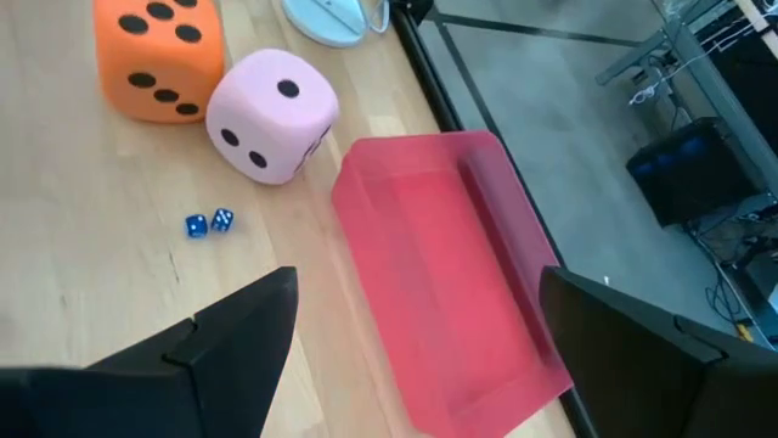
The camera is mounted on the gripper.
How much is the width of the pink die? Answer in a sentence.
=> That'd be about 8.1 centimeters.
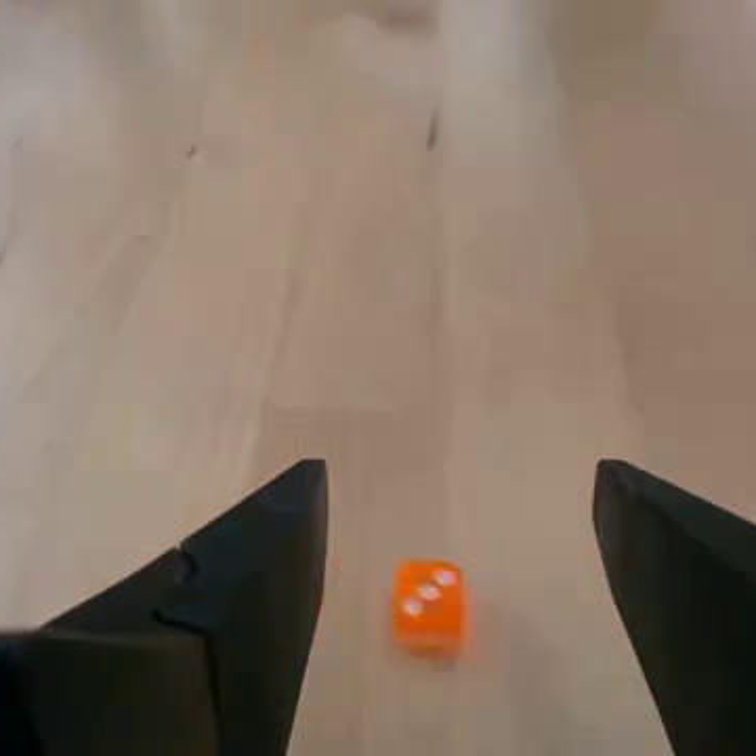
How much is the width of the tiny orange die? Answer in a sentence.
=> That'd be about 1.5 centimeters.
